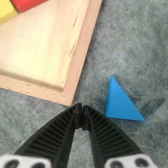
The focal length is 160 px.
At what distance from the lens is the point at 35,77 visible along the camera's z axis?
13.3cm

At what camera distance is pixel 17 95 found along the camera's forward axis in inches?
5.33

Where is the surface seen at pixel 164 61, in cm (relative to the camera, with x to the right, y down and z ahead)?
(7.2, -2.0, 13.8)

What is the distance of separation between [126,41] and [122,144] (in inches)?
3.53

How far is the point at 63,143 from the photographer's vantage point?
86 mm

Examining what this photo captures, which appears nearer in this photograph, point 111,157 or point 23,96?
point 111,157

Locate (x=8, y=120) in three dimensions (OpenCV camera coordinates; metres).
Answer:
(-0.062, 0.030, 0.135)

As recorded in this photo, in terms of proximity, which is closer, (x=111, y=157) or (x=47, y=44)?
(x=111, y=157)

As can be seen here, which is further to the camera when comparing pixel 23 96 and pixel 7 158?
pixel 23 96

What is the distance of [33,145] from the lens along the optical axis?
0.271ft

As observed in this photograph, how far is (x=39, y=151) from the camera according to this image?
79 mm

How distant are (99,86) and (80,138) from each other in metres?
0.048

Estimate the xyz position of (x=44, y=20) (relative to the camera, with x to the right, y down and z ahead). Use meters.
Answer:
(-0.032, -0.052, 0.132)

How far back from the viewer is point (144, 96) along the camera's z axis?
5.42 inches

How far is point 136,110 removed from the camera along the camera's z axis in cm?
13.1

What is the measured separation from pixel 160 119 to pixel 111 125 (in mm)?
65

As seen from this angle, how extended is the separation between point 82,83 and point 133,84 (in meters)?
0.046

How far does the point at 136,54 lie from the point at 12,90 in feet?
0.349

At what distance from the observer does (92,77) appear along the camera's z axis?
0.137 metres

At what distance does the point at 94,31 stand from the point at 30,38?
0.175 feet

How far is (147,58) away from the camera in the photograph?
0.138 meters
